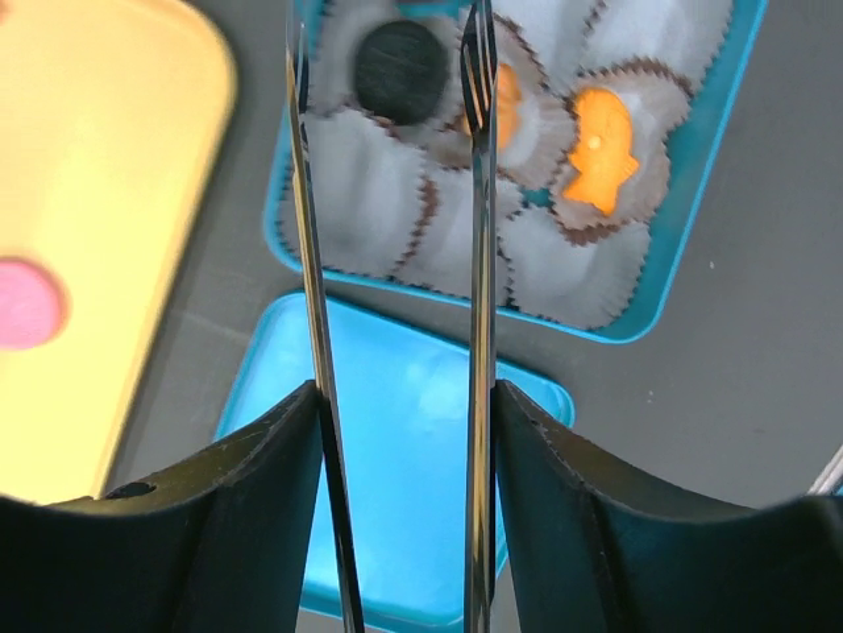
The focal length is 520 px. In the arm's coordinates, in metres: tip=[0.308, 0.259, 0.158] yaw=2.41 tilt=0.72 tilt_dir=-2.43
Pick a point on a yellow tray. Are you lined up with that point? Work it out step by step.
Yellow tray: at (119, 86)
Going straight down, the gripper lands at: (383, 318)
Error right in the picture: about -0.126 m
Error up in the picture: about 0.114 m
Picture right, in the arm's axes = (cos(yaw), sin(yaw)) = (cos(2.41), sin(2.41)) = (-0.744, 0.668)
Picture up, in the arm's axes = (-sin(yaw), cos(yaw)) = (-0.668, -0.744)
Move = error right * picture right + error up * picture up = -0.126 * (-0.744, 0.668) + 0.114 * (-0.668, -0.744) = (0.018, -0.169) m
Goal = tip + move = (0.308, 0.259) + (0.018, -0.169) = (0.326, 0.090) m
Distance to move = sqrt(0.018^2 + (-0.169)^2) = 0.170 m
Lined up (within 0.02 m)? 0.170 >= 0.02, so no
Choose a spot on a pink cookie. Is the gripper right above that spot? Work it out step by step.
Pink cookie: at (30, 297)
Going straight down, the gripper lands at: (383, 318)
Error right in the picture: about -0.175 m
Error up in the picture: about 0.014 m
Picture right, in the arm's axes = (cos(yaw), sin(yaw)) = (cos(2.41), sin(2.41)) = (-0.744, 0.668)
Picture up, in the arm's axes = (-sin(yaw), cos(yaw)) = (-0.668, -0.744)
Move = error right * picture right + error up * picture up = -0.175 * (-0.744, 0.668) + 0.014 * (-0.668, -0.744) = (0.121, -0.127) m
Goal = tip + move = (0.308, 0.259) + (0.121, -0.127) = (0.429, 0.132) m
Distance to move = sqrt(0.121^2 + (-0.127)^2) = 0.175 m
Lined up (within 0.02 m)? 0.175 >= 0.02, so no
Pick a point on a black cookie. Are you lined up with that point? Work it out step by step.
Black cookie: at (399, 60)
Going straight down, the gripper lands at: (383, 318)
Error right in the picture: about 0.007 m
Error up in the picture: about 0.126 m
Picture right, in the arm's axes = (cos(yaw), sin(yaw)) = (cos(2.41), sin(2.41)) = (-0.744, 0.668)
Picture up, in the arm's axes = (-sin(yaw), cos(yaw)) = (-0.668, -0.744)
Move = error right * picture right + error up * picture up = 0.007 * (-0.744, 0.668) + 0.126 * (-0.668, -0.744) = (-0.089, -0.089) m
Goal = tip + move = (0.308, 0.259) + (-0.089, -0.089) = (0.219, 0.170) m
Distance to move = sqrt((-0.089)^2 + (-0.089)^2) = 0.126 m
Lined up (within 0.02 m)? 0.126 >= 0.02, so no
